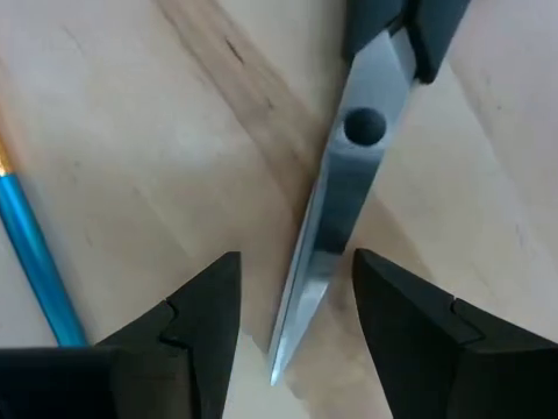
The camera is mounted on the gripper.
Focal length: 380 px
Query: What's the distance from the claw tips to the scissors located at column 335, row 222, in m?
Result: 0.017 metres
